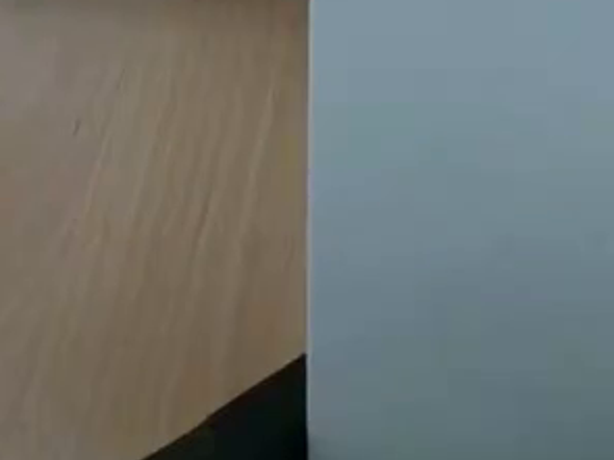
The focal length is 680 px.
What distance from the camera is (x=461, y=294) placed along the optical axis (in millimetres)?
84

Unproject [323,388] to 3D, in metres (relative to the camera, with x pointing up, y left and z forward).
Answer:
(-0.020, -0.002, 0.084)

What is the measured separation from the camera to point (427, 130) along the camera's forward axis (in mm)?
90

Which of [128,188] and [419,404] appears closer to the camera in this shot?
[419,404]

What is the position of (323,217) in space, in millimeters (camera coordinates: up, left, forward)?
(2, -2, 90)

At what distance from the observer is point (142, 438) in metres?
0.13

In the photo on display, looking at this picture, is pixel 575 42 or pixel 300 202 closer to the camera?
pixel 575 42

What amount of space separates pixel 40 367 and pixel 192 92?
57mm

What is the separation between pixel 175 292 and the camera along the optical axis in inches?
5.11

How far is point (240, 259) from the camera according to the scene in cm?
12.8

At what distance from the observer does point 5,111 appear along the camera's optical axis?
5.65 inches

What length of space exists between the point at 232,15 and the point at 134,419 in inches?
3.05

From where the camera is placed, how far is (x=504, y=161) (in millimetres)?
87

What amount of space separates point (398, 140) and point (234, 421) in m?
0.04

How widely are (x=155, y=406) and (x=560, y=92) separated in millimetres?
88

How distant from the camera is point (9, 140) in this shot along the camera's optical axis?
142 mm

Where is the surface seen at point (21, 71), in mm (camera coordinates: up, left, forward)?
(30, 53, 144)

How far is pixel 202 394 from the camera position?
125 mm

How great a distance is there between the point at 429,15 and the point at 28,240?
87 millimetres

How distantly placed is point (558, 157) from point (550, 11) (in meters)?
0.02

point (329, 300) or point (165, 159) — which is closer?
point (329, 300)
